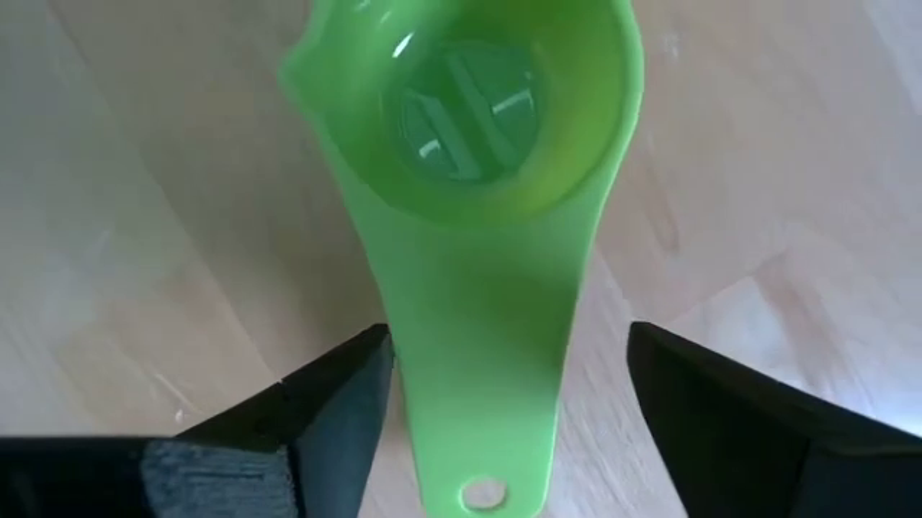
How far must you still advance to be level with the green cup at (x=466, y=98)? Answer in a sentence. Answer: Looking down the gripper's axis, the fingertips are behind the green cup at (x=466, y=98) by 1.4 cm.
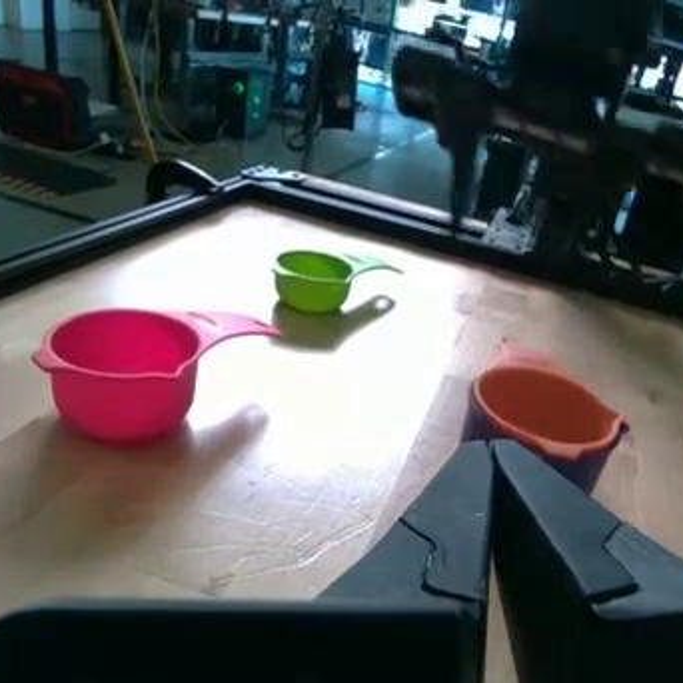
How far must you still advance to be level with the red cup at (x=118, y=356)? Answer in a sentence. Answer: Looking down the gripper's axis, the fingertips are behind the red cup at (x=118, y=356) by 24.5 cm.
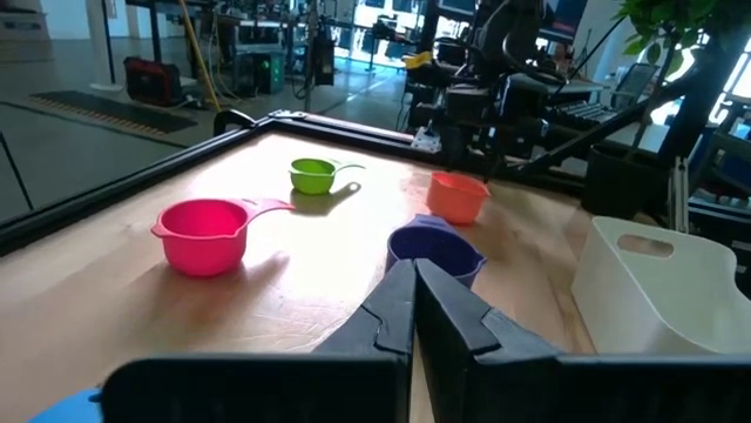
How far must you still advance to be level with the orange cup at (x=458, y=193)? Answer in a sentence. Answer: Looking down the gripper's axis, the fingertips are behind the orange cup at (x=458, y=193) by 40.0 cm.
